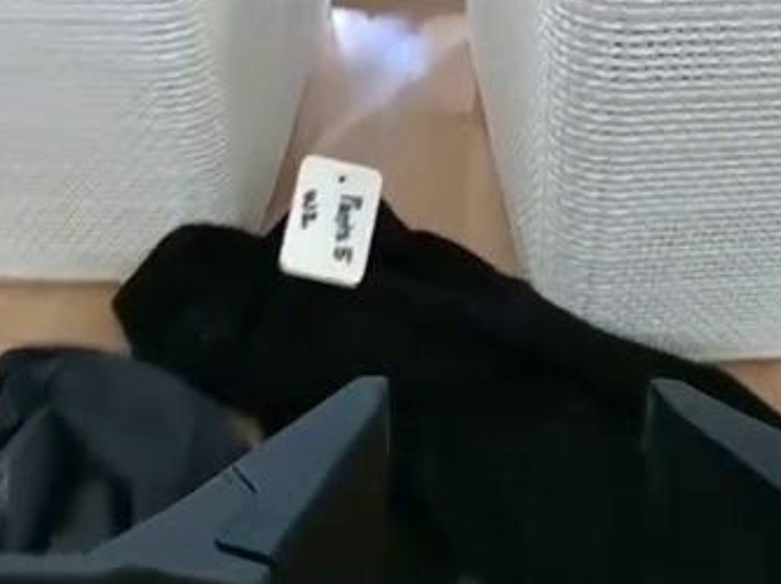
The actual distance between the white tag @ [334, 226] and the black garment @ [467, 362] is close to 8.0 centimetres.
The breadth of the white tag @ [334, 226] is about 3.6 centimetres.
